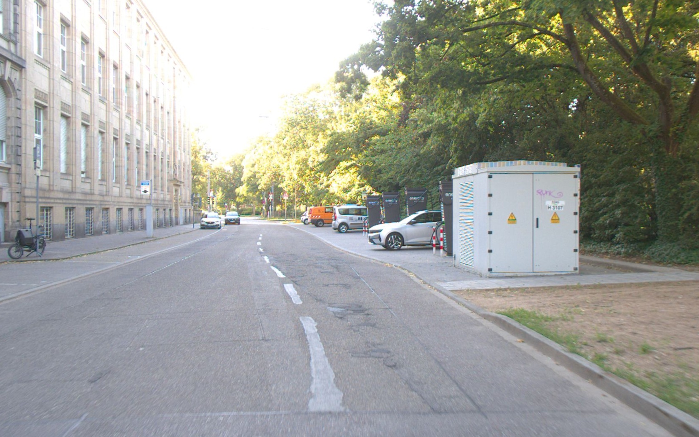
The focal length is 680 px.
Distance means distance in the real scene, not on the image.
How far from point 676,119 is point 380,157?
2450 centimetres

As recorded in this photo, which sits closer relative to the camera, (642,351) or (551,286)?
(642,351)

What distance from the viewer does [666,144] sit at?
693 inches

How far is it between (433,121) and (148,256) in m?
13.1

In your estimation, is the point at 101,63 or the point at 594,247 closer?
the point at 594,247

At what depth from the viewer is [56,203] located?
98.5ft

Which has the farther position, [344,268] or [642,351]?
[344,268]

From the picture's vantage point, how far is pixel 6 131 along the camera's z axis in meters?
25.8

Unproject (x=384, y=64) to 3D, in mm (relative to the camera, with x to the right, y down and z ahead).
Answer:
(959, -4015, 18580)

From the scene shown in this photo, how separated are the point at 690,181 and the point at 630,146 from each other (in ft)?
10.5

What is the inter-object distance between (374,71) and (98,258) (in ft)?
35.2

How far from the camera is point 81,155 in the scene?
34423 mm

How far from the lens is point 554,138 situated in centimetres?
2468

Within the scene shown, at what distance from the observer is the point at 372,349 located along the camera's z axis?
24.4ft

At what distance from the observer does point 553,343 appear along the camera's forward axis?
741cm

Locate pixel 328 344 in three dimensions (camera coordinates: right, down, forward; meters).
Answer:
(-0.24, 1.36, 7.70)

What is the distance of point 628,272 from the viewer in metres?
14.8

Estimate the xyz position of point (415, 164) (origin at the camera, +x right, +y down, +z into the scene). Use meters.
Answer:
(4.28, -3.31, 44.07)

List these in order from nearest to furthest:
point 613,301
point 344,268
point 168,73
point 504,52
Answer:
1. point 613,301
2. point 344,268
3. point 504,52
4. point 168,73

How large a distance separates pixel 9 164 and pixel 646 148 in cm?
2253

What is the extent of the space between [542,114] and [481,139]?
9.99ft

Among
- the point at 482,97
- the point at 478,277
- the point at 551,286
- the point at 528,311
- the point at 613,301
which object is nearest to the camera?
the point at 528,311

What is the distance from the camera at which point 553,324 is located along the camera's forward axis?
8.34 metres
